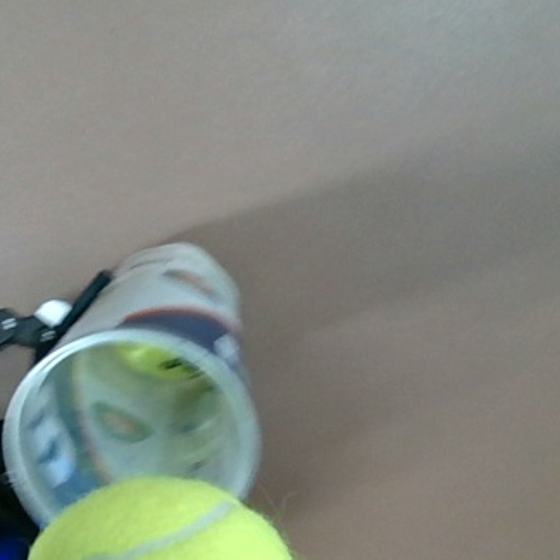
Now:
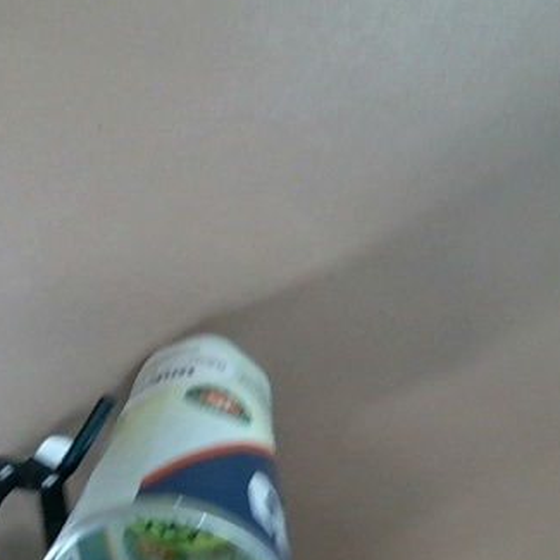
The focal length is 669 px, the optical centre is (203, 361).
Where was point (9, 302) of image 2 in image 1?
[7, 188]
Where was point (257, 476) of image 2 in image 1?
[224, 338]
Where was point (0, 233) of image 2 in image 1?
[7, 120]
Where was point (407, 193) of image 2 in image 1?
[388, 132]
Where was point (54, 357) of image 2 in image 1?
[44, 246]
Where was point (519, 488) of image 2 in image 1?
[453, 419]
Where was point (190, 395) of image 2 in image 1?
[167, 274]
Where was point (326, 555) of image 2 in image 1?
[273, 462]
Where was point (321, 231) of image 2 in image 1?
[305, 157]
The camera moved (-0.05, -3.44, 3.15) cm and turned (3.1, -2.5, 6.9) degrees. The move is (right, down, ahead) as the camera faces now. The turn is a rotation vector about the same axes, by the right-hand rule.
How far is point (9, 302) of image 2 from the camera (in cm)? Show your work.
In image 1: (7, 188)
Lens distortion: small
With the camera's turn undone = (7, 188) rotated by (-3.1, 2.5, -6.9) degrees = (24, 250)
Shift in y = 250 - 302 = -52 px
Pixels from centre = 250 - 361 = -111 px
Depth = (focal length · move down - pixels from centre · move ahead) / shift = (669 · (-3.44) - (-111) · 3.15) / (-52) = (-2301.36 - (-349.65)) / (-52) = -1951.71 / (-52) = 37.5 cm
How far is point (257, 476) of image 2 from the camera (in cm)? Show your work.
In image 1: (224, 338)
Lens distortion: small
With the camera's turn undone = (224, 338) rotated by (-3.1, 2.5, -6.9) degrees = (252, 370)
Shift in y = 370 - 476 = -106 px
Pixels from centre = 370 - 361 = 9 px
Depth = (focal length · move down - pixels from centre · move ahead) / shift = (669 · (-3.44) - 9 · 3.15) / (-106) = (-2301.36 - 28.35) / (-106) = -2329.71 / (-106) = 22.0 cm
